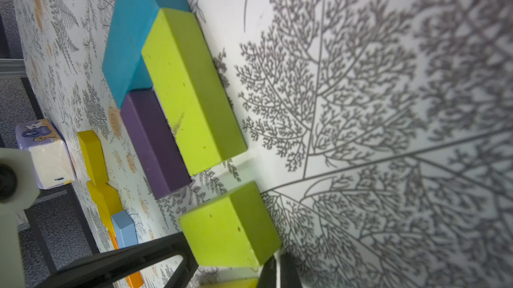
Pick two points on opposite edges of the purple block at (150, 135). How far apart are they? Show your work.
True span ≈ 6.0 cm
Edges: (131, 90), (173, 191)
Span in the image = sqrt((173 - 131)^2 + (191 - 90)^2) = 109 px
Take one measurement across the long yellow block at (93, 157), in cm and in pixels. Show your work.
True span ≈ 6.5 cm
Edges: (86, 130), (100, 183)
Span in the image = sqrt((100 - 86)^2 + (183 - 130)^2) = 55 px
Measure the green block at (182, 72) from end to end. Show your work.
True span ≈ 5.9 cm
Edges: (158, 12), (219, 163)
Span in the image = sqrt((219 - 158)^2 + (163 - 12)^2) = 163 px
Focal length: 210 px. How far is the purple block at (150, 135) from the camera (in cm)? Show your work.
Distance = focal length * true span / span in the image = 210 * 6.0 / 109 = 11.6 cm
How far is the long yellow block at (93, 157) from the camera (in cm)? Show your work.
Distance = focal length * true span / span in the image = 210 * 6.5 / 55 = 24.8 cm
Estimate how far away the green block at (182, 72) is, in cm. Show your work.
Distance = focal length * true span / span in the image = 210 * 5.9 / 163 = 7.6 cm
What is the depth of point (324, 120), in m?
0.07
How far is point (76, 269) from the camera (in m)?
0.11
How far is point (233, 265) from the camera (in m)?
0.10
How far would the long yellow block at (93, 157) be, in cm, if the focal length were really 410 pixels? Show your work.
Distance = focal length * true span / span in the image = 410 * 6.5 / 55 = 48.5 cm
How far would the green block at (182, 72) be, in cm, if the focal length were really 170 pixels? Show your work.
Distance = focal length * true span / span in the image = 170 * 5.9 / 163 = 6.2 cm
